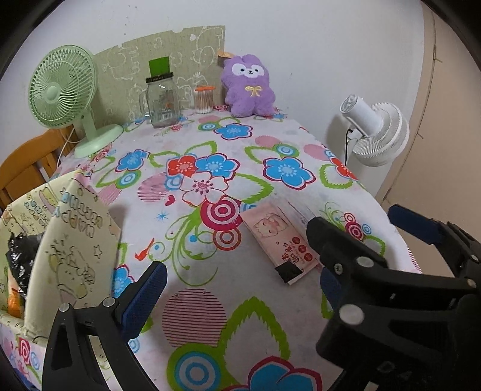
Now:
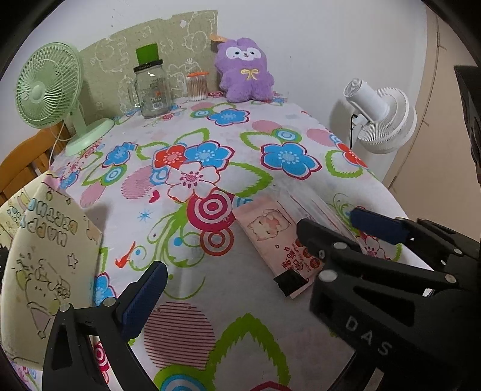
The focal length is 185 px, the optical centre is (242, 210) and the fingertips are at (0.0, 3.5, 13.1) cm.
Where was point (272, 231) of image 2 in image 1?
[273, 231]
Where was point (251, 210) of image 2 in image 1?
[256, 214]
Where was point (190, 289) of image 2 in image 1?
[205, 277]
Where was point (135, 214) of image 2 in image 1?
[153, 215]
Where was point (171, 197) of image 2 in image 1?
[185, 201]
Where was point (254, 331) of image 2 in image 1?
[259, 311]
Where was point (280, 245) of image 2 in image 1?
[279, 242]
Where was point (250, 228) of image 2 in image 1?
[255, 228]
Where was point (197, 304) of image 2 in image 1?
[211, 290]
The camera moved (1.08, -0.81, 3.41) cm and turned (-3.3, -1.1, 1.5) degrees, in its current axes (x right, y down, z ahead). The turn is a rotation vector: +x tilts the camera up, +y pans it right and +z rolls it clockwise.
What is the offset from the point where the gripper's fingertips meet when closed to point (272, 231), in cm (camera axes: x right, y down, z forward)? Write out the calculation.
Match in image 1: (273, 231)
Lens distortion: small
With the camera's turn undone = (273, 231) rotated by (3.3, 1.1, -1.5) degrees = (277, 219)
Shift in y = 219 - 231 = -12 px
Pixels from centre = 219 - 210 = 9 px
Depth = (focal length * move down - pixels from centre * move ahead) / shift = (185 * (-0.81) - 9 * 3.41) / (-12) = (-149.85 - 30.69) / (-12) = -180.54 / (-12) = 15.0 cm
Right of the camera = (x - centre x) * depth / focal length = (272 - 242) * 15.0 / 185 = 2.4 cm
Down from the camera = (y - centre y) * depth / focal length = (231 - 210) * 15.0 / 185 = 1.7 cm
From the fingertips = (right, down, depth) - fingertips = (2.4, 1.7, 15.0) - (0.0, 3.5, 13.1) = (2.4, -1.8, 1.9) cm
Between the fingers? no
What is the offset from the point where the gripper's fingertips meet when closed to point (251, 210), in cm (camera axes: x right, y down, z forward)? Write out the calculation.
Match in image 1: (256, 214)
Lens distortion: small
With the camera's turn undone = (256, 214) rotated by (3.3, 1.1, -1.5) degrees = (260, 203)
Shift in x = 260 - 251 = 9 px, too small to triangulate
Depth ~ 16.9 cm
Right of the camera = (x - centre x) * depth / focal length = (251 - 242) * 16.9 / 185 = 0.8 cm
Down from the camera = (y - centre y) * depth / focal length = (210 - 210) * 16.9 / 185 = 0.0 cm
From the fingertips = (right, down, depth) - fingertips = (0.8, 0.0, 16.9) - (0.0, 3.5, 13.1) = (0.8, -3.5, 3.8) cm
Between the fingers? no
